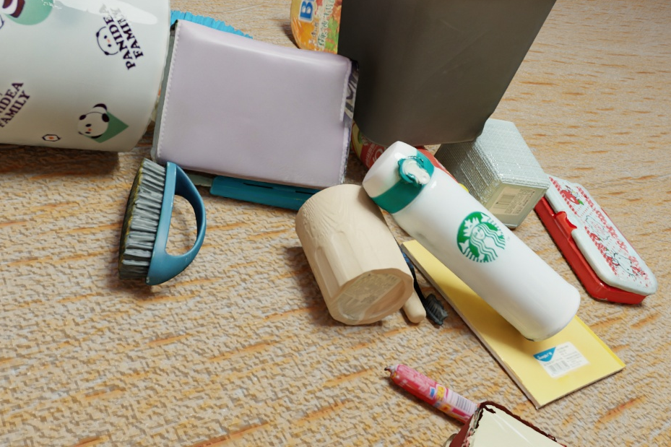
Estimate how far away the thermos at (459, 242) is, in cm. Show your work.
Opposite edges: (378, 158), (564, 327)
Actual size parallel to the image plane ≈ 23.2 cm
Size in pixels = √((564 − 378)² + (327 − 158)²) = 251 px
Focal length ≈ 660 px
Depth = focal length × actual size ÷ size in pixels = 660 × 23.2 ÷ 251 = 61.0 cm
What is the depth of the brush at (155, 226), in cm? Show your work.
Opposite edges: (176, 164), (150, 285)
Actual size parallel to the image plane ≈ 11.1 cm
Size in pixels = √((176 − 150)² + (285 − 164)²) = 124 px
Depth = focal length × actual size ÷ size in pixels = 660 × 11.1 ÷ 124 = 59.1 cm
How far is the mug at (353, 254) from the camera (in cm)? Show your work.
Opposite edges: (325, 188), (380, 320)
Actual size parallel to the image plane ≈ 13.4 cm
Size in pixels = √((380 − 325)² + (320 − 188)²) = 143 px
Depth = focal length × actual size ÷ size in pixels = 660 × 13.4 ÷ 143 = 61.8 cm
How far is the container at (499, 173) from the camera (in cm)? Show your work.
Opposite edges: (442, 144), (520, 224)
Actual size parallel to the image plane ≈ 13.6 cm
Size in pixels = √((520 − 442)² + (224 − 144)²) = 112 px
Depth = focal length × actual size ÷ size in pixels = 660 × 13.6 ÷ 112 = 80.1 cm
